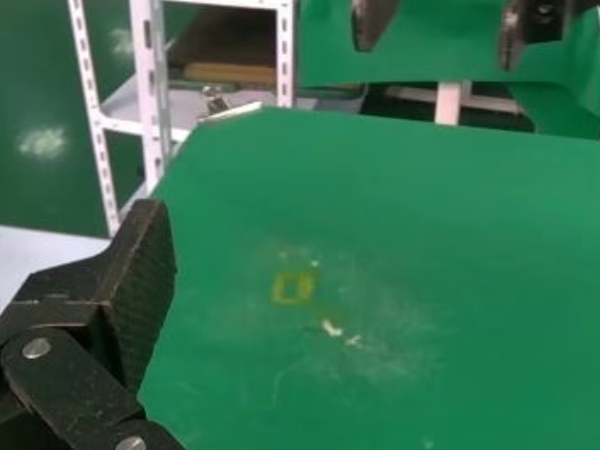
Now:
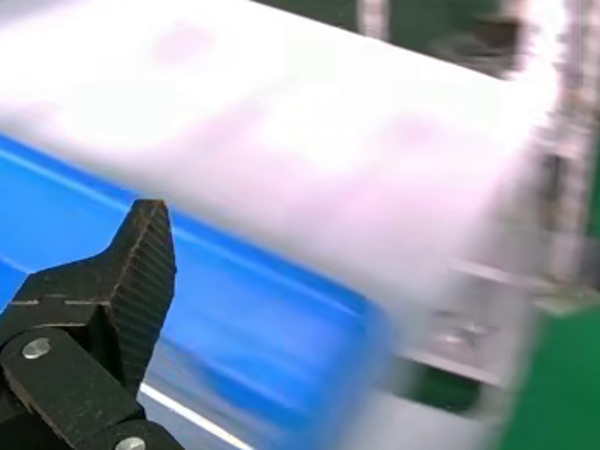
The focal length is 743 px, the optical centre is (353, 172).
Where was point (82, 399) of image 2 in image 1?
on the gripper
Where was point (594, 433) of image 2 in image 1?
[219, 215]
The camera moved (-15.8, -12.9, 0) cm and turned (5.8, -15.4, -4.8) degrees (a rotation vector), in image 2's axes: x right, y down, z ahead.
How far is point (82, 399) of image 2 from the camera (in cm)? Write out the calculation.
Same point in image 1: it moves with the camera, so can't triangulate
Depth by eye ~ 9.5 cm
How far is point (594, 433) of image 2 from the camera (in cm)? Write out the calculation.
Same point in image 1: (219, 215)
Lens distortion: small
Without the rotation = (219, 215) rotated by (-5.8, 15.4, 4.8) degrees = (414, 287)
Parallax in x = 414 - 594 = -180 px
Pixels from centre = 414 - 353 = 61 px
Depth = (focal length * move right - pixels from centre * move ahead) / parallax = (743 * (-15.8) - 61 * 0) / (-180) = (-11739.4 - 0) / (-180) = -11739.4 / (-180) = 65.2 cm
